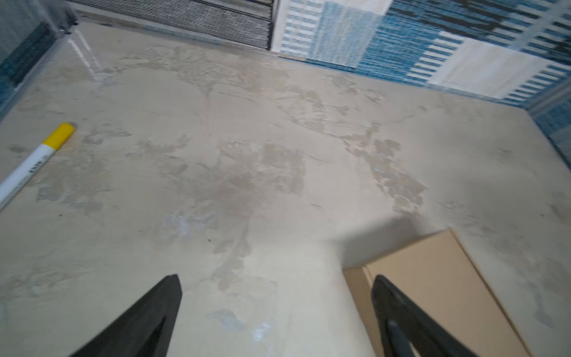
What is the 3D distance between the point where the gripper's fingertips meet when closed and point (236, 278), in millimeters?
168

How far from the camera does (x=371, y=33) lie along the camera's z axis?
0.443 m

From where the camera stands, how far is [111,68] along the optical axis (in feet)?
1.132

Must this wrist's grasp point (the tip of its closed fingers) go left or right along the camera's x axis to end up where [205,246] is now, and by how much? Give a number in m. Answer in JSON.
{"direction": "left", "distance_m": 0.088}

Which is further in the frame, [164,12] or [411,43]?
[411,43]

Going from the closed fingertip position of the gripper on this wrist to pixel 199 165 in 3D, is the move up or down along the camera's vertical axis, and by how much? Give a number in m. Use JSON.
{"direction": "up", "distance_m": 0.061}

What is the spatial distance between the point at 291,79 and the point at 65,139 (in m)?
0.382

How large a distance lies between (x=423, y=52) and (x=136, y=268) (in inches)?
26.85

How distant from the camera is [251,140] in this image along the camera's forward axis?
1.097 feet

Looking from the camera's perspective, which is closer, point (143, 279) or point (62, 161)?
point (143, 279)

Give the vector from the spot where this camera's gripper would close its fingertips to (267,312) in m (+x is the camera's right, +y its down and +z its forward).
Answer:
(-0.010, 0.102, 0.137)

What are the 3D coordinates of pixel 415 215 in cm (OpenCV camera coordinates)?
(23.6, 6.7, 33.5)

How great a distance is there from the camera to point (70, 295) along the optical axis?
0.204m

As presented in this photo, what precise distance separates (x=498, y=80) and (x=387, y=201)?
0.535 metres

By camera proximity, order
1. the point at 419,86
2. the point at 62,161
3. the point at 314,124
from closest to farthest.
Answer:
the point at 62,161 < the point at 314,124 < the point at 419,86

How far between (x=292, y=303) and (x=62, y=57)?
51.2 cm

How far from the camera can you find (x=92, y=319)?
0.655ft

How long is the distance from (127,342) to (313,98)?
0.418m

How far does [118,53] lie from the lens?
36.3cm

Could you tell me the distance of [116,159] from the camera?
27.6 cm

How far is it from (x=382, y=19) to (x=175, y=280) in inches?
21.75

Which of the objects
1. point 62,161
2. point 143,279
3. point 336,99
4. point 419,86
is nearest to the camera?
point 143,279

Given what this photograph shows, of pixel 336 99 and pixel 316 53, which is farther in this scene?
pixel 316 53

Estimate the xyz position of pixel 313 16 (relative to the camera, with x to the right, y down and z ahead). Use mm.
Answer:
(79, -306, 415)

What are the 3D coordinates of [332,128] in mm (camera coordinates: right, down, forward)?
(109, -82, 387)

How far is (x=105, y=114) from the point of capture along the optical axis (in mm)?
304

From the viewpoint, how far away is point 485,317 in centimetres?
23.6
